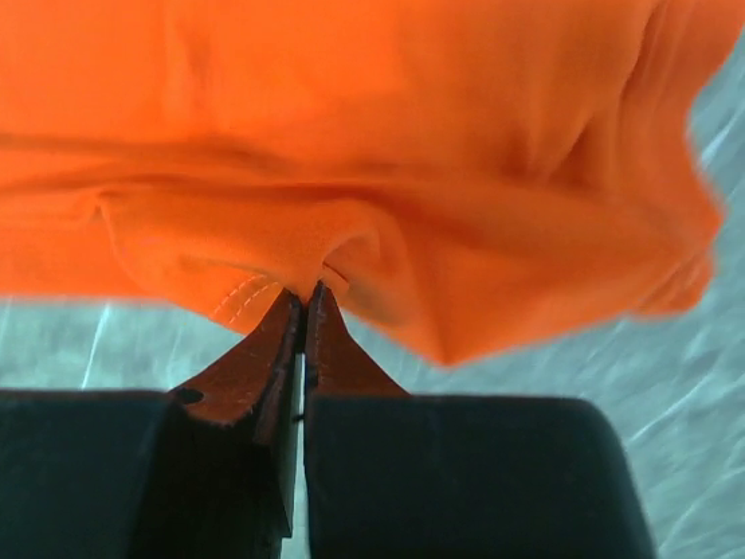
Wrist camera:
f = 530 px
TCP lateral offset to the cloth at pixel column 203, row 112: 1.6 inches left
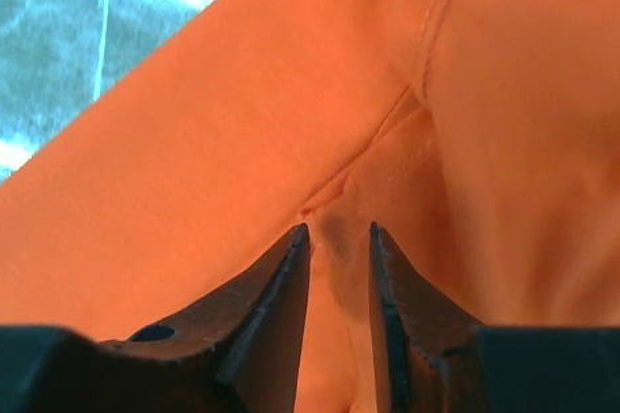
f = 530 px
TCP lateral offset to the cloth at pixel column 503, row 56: 2.1 inches right
